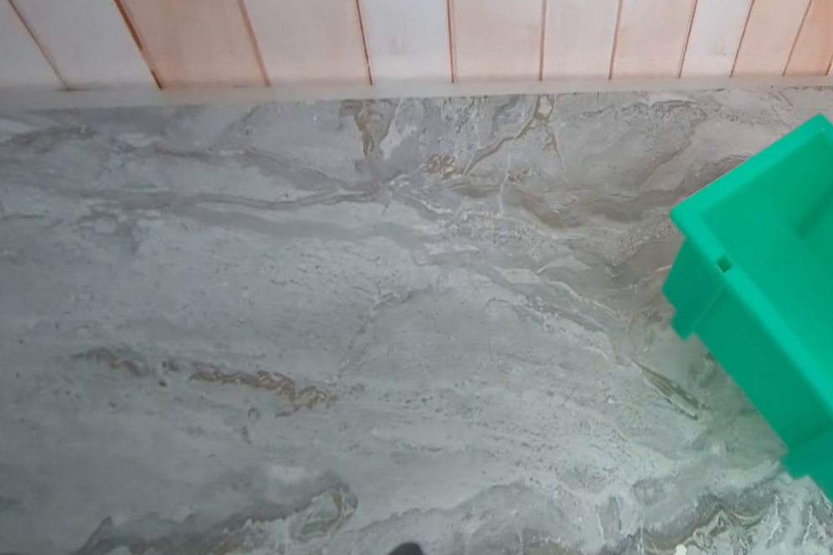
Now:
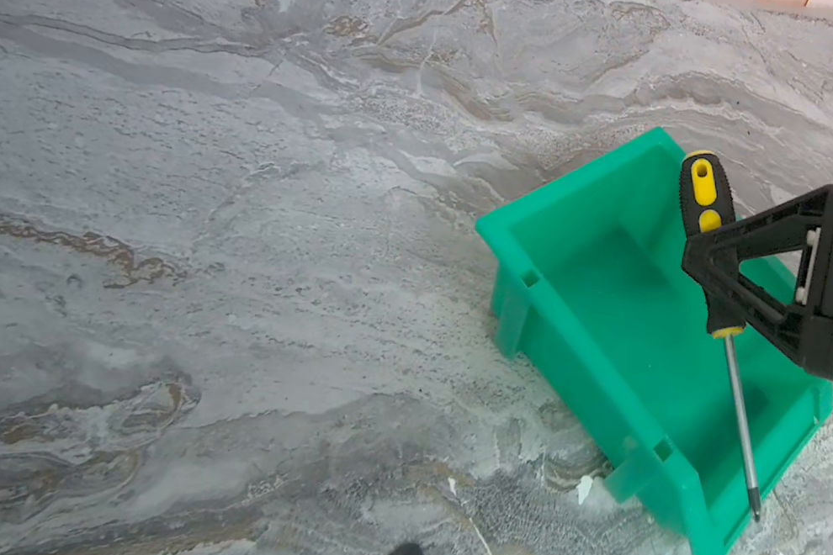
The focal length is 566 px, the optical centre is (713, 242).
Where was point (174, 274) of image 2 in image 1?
[327, 398]
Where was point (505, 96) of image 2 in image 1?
[573, 204]
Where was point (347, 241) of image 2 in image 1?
[458, 352]
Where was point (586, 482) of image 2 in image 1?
[680, 550]
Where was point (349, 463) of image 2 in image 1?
[480, 550]
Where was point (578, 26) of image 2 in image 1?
[628, 130]
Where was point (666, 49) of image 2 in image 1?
[706, 138]
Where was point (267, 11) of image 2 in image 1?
[374, 160]
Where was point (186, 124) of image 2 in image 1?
[322, 267]
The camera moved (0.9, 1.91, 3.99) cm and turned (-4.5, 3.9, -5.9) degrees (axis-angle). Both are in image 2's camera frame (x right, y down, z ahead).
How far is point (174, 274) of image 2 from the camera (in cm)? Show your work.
Same point in image 1: (327, 398)
Lens distortion: small, but non-square pixels can throw off triangulation
Estimated depth: about 26.3 cm
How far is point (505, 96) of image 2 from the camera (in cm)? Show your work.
Same point in image 1: (573, 204)
Lens distortion: small, but non-square pixels can throw off triangulation
Estimated depth: about 38.9 cm
